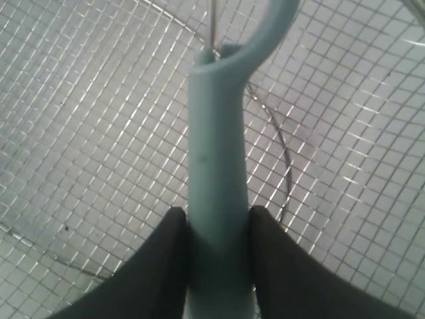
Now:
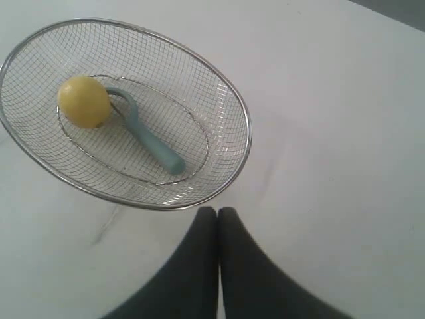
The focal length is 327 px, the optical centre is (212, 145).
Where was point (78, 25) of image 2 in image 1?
out of view
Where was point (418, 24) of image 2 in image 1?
out of view
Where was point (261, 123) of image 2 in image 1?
out of view
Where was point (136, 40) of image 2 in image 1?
out of view
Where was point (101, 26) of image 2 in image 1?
out of view
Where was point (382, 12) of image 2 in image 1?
out of view
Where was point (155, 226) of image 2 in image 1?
out of view
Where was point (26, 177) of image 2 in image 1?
out of view
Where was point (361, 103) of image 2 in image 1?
out of view
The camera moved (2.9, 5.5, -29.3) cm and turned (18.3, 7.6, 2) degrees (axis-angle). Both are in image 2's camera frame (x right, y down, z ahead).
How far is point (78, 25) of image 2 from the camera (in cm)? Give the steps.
In image 1: out of view, so can't triangulate
Depth ~ 43.9 cm
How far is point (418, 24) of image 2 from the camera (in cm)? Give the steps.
In image 1: out of view, so can't triangulate
Depth ~ 57.6 cm
